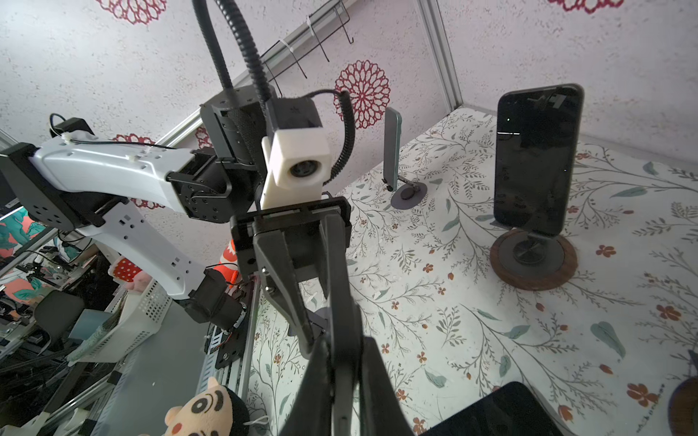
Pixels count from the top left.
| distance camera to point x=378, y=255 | 19 inches |
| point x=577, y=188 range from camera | 14 inches |
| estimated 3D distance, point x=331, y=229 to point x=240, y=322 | 22 inches |
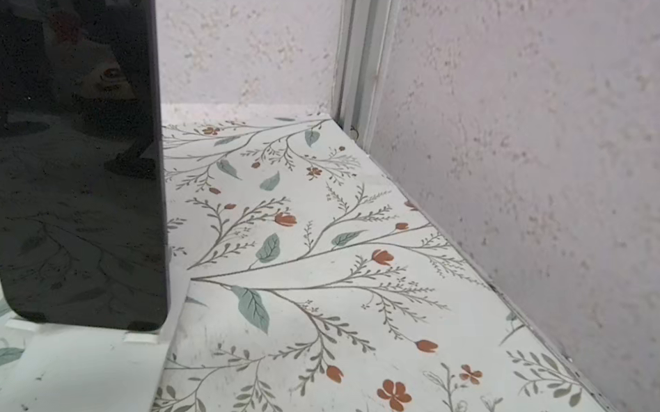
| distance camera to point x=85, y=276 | 8 inches |
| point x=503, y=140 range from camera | 15 inches |
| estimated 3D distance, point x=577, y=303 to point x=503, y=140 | 5 inches |
